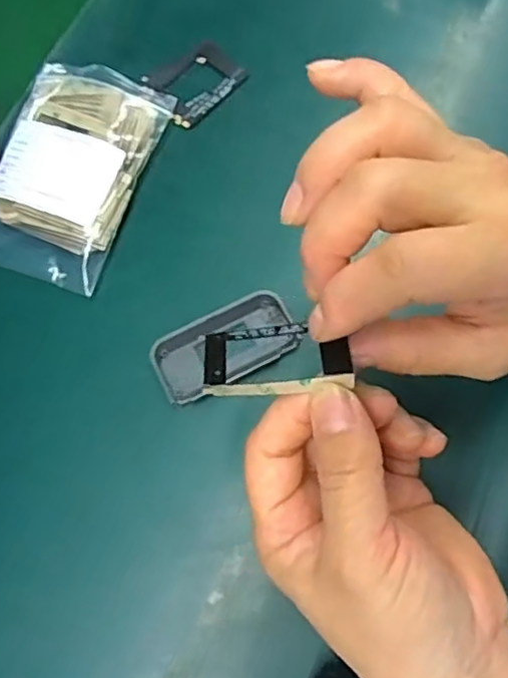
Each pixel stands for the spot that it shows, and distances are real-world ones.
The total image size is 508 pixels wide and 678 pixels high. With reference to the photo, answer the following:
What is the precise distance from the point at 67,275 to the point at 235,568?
0.181 meters

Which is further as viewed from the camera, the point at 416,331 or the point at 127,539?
the point at 127,539

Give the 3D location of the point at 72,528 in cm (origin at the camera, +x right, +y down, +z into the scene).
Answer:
(-8.9, 9.3, 31.3)

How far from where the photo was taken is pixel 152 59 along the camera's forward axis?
0.401 m

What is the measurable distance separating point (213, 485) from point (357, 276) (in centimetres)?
16.9

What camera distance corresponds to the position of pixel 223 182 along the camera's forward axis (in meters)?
0.378

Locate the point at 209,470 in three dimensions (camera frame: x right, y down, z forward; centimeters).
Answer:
(-2.3, 6.9, 32.6)

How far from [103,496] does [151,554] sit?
0.124 feet

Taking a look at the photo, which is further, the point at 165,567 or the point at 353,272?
the point at 165,567

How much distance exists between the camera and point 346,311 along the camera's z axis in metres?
0.200

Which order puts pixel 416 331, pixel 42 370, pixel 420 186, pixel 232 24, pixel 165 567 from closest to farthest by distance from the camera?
pixel 420 186, pixel 416 331, pixel 165 567, pixel 42 370, pixel 232 24

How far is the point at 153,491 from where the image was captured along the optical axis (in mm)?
322

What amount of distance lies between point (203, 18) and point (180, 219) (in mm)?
149

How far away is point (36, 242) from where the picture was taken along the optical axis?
14.07 inches

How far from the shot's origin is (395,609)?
0.633 feet

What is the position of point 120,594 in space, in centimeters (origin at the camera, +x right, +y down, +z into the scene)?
(-6.3, 12.2, 30.2)

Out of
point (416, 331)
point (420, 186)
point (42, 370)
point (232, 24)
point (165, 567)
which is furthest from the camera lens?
point (232, 24)

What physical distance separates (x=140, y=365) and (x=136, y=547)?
0.305 ft

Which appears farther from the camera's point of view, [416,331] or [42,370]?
[42,370]

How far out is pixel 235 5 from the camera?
419mm

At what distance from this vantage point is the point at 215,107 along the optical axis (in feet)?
1.277

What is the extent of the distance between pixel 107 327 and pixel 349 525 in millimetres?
193

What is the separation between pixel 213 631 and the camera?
296 mm
